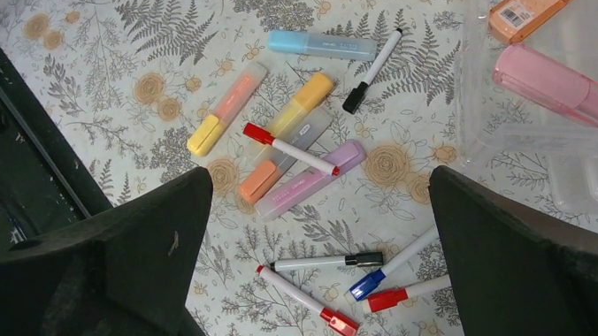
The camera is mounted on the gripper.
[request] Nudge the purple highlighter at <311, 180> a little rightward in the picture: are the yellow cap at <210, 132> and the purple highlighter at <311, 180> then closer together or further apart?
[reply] further apart
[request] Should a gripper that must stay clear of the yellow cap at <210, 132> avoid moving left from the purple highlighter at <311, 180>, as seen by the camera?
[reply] yes
